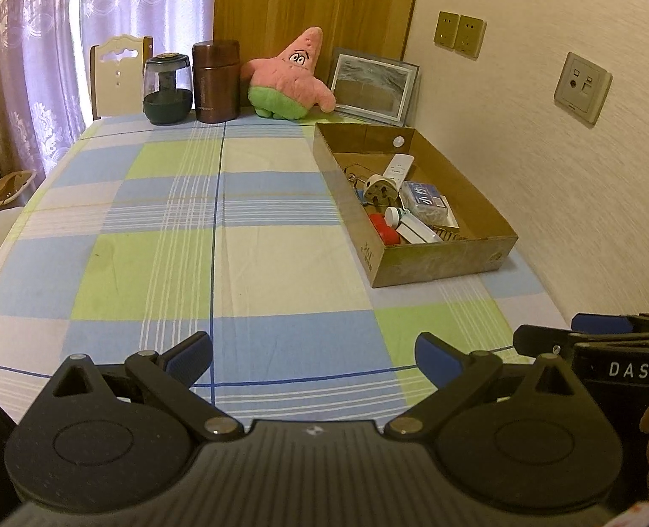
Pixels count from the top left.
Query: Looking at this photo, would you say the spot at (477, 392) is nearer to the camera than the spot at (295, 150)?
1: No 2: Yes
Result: 2
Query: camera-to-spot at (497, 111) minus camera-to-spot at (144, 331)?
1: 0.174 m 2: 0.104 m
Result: 1
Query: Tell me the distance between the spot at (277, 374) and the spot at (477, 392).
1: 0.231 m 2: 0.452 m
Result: 1
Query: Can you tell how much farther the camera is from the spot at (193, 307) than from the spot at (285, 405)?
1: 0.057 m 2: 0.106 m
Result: 1
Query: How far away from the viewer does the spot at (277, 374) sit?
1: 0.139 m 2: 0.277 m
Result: 2
